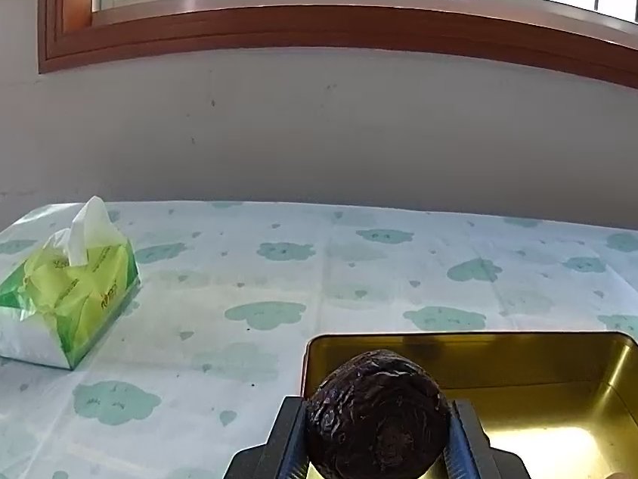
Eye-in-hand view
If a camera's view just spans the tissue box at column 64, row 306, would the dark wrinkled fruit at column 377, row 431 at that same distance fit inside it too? yes
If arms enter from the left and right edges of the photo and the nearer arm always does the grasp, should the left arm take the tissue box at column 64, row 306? yes
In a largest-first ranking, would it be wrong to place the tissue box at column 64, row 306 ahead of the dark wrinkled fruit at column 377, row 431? no
